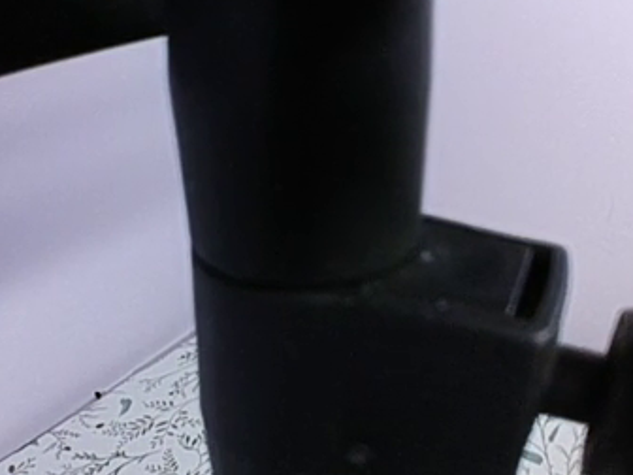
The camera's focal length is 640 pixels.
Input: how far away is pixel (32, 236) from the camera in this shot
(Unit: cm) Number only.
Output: 57.0
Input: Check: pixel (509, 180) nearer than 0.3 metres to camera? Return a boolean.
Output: false
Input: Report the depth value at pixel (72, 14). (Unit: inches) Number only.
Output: 1.8
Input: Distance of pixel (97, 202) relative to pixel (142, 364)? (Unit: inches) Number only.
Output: 8.3
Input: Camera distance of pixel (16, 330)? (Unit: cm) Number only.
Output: 57.5
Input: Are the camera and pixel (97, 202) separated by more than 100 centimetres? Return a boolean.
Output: false
